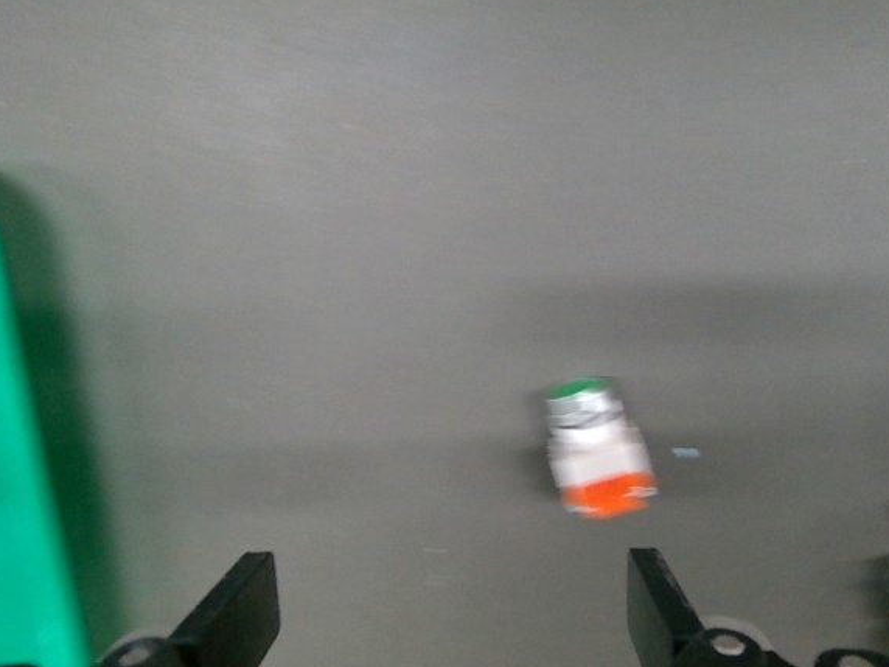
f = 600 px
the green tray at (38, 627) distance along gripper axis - 15 cm
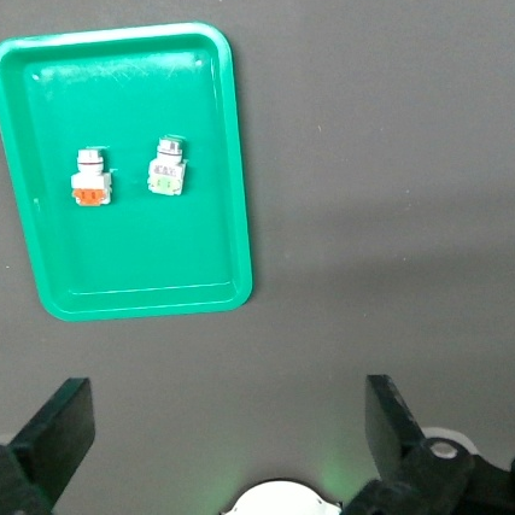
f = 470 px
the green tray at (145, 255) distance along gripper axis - 42 cm
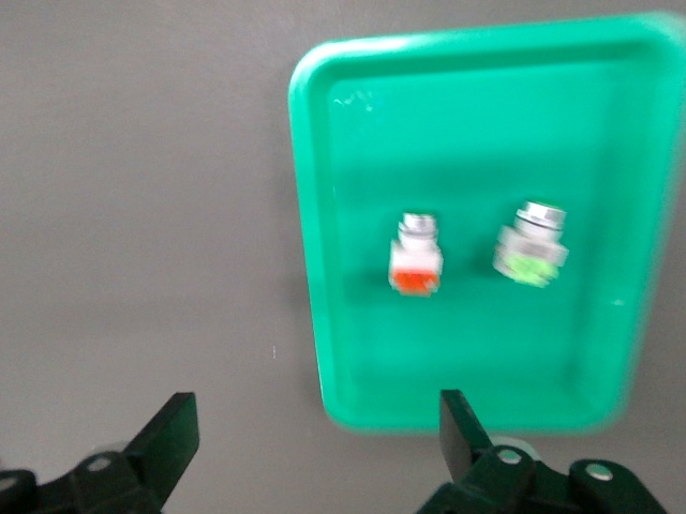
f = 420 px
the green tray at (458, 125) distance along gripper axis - 16 cm
